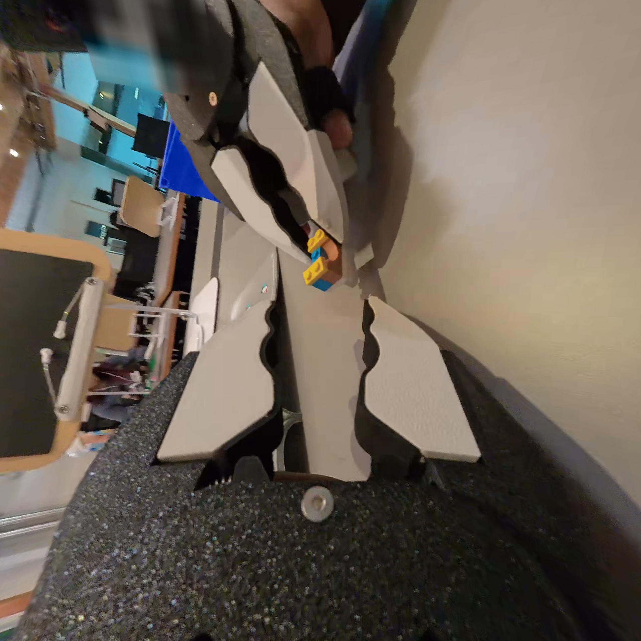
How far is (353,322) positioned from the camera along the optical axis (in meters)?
0.178

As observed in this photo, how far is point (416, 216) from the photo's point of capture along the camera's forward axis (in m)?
0.152

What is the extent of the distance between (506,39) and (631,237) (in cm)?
11.6

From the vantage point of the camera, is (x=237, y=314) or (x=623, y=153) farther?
(x=237, y=314)

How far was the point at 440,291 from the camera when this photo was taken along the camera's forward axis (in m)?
0.133

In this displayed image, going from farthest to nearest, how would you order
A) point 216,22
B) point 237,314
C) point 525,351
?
point 237,314
point 216,22
point 525,351

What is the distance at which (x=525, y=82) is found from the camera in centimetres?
11.8

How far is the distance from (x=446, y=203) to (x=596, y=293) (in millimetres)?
76

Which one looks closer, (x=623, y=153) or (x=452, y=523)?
(x=452, y=523)

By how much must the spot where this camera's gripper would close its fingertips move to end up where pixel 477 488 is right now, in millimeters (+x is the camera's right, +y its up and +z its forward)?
(33, -44, -89)

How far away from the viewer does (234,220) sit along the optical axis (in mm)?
426

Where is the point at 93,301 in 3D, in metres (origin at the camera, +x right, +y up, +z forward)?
(-0.353, 0.030, 0.418)

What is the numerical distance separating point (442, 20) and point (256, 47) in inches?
4.66

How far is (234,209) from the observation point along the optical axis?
17.8cm

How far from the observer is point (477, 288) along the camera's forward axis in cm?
12.0

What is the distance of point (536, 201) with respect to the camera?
4.23 inches

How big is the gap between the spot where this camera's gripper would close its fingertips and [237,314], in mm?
223

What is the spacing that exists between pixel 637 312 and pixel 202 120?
0.216 metres

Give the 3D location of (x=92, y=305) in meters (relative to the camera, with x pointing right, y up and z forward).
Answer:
(-0.353, 0.023, 0.416)

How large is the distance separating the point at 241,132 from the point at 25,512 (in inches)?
246.35

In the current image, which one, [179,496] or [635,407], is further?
[635,407]

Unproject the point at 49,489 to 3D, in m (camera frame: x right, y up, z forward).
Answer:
(-4.059, -2.530, 4.024)

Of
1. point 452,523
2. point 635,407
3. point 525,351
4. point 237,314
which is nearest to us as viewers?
point 452,523

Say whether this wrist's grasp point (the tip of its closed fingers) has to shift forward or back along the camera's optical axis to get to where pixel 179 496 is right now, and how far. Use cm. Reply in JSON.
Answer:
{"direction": "back", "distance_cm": 9.0}

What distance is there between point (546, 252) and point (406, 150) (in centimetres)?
10.7

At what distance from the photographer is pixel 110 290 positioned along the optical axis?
3.235 m

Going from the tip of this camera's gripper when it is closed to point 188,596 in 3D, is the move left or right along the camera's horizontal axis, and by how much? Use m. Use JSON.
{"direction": "left", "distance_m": 0.019}
